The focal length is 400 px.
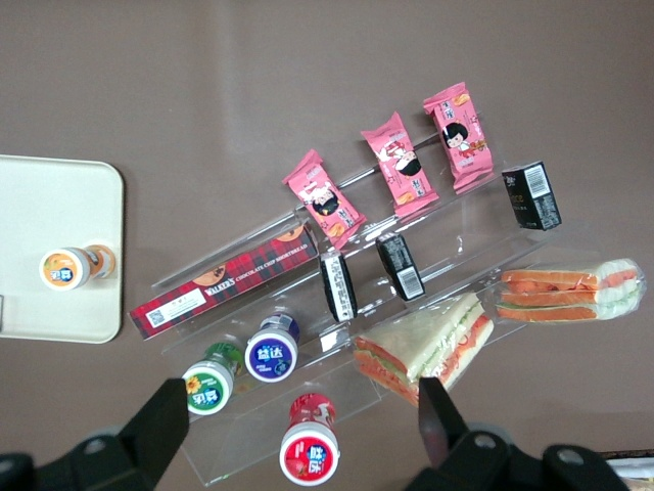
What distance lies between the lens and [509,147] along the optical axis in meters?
0.566

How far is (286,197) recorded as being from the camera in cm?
56.8

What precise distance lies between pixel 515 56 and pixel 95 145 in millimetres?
612

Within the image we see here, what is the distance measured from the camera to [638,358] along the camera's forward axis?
1.952ft

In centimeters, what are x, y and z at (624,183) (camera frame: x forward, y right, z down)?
(57.1, 43.0, -9.2)

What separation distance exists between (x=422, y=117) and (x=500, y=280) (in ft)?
0.857

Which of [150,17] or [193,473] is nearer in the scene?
[150,17]

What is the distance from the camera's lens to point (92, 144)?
1.835ft

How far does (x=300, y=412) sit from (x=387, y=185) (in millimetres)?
290

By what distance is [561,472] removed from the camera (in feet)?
0.278

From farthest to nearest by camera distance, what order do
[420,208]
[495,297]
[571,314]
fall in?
[420,208]
[495,297]
[571,314]

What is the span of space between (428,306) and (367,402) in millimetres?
242

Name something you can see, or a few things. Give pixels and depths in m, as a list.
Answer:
- tartan biscuit box [230, 285]: 0.469 m
- cream tray [52, 205]: 0.565 m
- red-capped bottle [310, 451]: 0.365 m
- bulkier wedge sandwich [425, 344]: 0.358 m

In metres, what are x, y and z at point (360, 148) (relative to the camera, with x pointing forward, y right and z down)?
(0.562, 0.041, -0.139)

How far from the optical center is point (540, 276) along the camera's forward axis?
38.6cm

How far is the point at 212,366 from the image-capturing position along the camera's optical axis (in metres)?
0.425

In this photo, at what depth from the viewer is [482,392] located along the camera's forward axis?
59.9cm

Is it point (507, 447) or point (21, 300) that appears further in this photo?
point (21, 300)
